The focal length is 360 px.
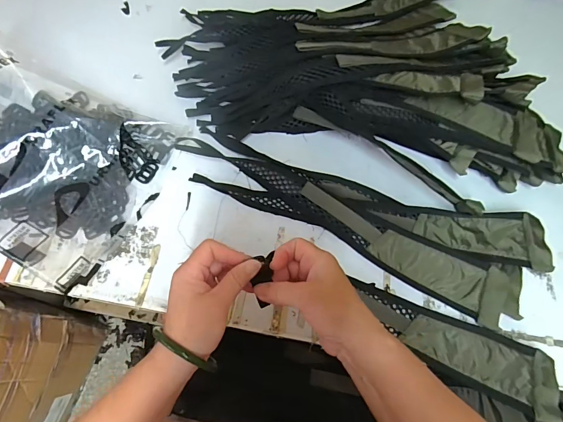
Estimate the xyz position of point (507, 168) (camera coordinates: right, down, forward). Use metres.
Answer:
(0.324, -0.062, 0.541)

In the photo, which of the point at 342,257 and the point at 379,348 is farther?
the point at 342,257

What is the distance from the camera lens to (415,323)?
47.0 cm

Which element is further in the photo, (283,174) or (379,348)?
(283,174)

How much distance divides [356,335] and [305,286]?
0.197ft

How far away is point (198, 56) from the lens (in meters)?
0.617

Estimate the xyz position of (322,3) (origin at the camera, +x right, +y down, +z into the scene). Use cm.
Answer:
(7.6, -39.4, 68.9)

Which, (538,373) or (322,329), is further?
(538,373)

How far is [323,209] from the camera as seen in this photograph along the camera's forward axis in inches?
20.22

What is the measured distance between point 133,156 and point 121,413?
0.363 metres

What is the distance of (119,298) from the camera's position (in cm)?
45.6

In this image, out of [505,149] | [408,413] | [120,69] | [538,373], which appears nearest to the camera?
[408,413]

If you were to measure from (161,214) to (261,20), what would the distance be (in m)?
0.365

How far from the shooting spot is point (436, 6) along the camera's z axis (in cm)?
67.8

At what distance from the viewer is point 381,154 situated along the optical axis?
56.5 centimetres

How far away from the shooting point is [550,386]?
1.438 ft

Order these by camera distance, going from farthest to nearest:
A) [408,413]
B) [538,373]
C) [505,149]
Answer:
[505,149] → [538,373] → [408,413]

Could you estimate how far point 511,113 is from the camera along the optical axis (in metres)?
0.526

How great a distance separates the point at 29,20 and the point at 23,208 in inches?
14.36

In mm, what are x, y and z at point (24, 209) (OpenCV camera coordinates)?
(-369, -2, 492)

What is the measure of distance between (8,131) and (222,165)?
1.056 feet

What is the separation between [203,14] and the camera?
62.9cm

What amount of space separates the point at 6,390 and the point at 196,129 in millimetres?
634
